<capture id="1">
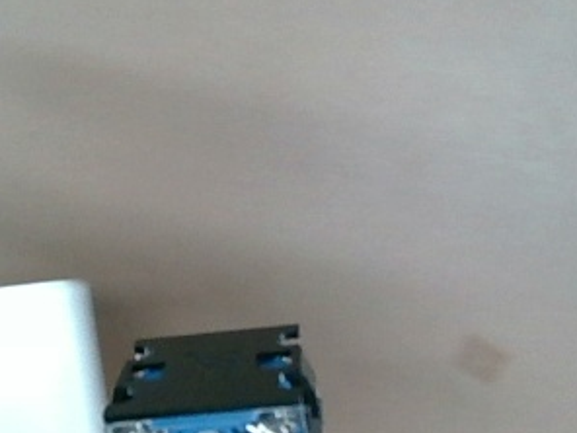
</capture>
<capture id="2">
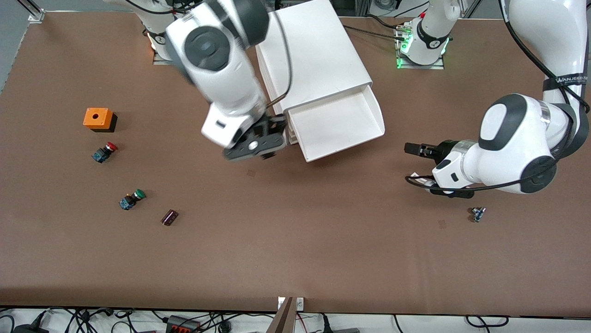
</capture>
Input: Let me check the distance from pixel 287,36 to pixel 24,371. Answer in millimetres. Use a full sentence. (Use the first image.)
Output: The distance separating pixel 287,36 and pixel 24,371 is roughly 278mm.
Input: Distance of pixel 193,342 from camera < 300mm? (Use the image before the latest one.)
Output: yes
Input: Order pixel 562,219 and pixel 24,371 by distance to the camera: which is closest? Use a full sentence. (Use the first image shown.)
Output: Of pixel 562,219 and pixel 24,371, the camera is closer to pixel 24,371.
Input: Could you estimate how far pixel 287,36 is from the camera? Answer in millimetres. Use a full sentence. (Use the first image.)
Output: Pixel 287,36 lies at roughly 491mm from the camera.
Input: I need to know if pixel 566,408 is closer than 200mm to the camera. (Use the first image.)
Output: no
